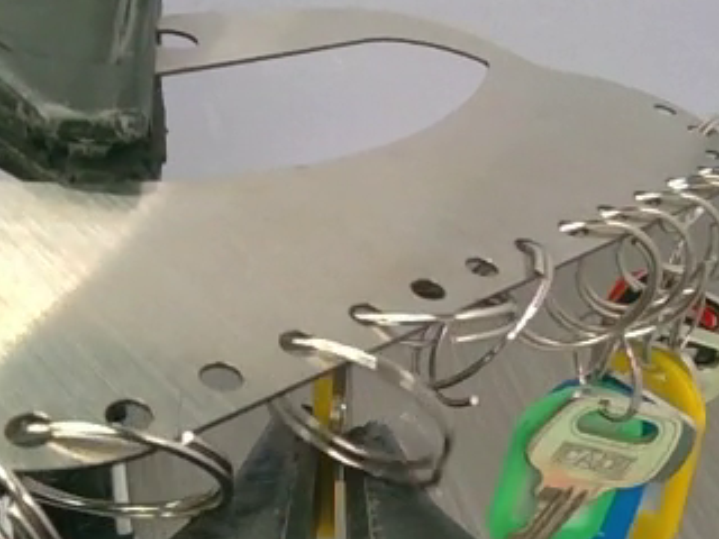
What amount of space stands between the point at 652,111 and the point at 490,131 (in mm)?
39

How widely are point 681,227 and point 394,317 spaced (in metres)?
0.057

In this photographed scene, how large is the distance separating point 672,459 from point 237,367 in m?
0.095

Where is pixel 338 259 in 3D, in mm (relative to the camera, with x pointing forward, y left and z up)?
(113, 2, 1)

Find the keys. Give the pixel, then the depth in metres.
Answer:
[592, 454], 0.156 metres

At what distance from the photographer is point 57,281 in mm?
99

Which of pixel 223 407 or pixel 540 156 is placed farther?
pixel 540 156

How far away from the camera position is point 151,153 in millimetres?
124

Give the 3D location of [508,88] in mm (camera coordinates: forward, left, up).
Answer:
(166, -25, 30)

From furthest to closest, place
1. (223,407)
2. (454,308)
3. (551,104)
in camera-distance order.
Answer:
(551,104), (454,308), (223,407)

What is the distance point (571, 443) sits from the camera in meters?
0.155

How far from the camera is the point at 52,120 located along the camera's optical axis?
0.376 feet

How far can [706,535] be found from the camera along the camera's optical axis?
66.2 cm

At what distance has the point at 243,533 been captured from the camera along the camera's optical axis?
0.094 meters

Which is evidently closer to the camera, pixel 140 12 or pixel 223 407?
pixel 223 407

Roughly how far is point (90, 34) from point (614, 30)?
0.838 metres

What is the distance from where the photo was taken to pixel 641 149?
158 mm

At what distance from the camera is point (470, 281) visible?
0.375 ft
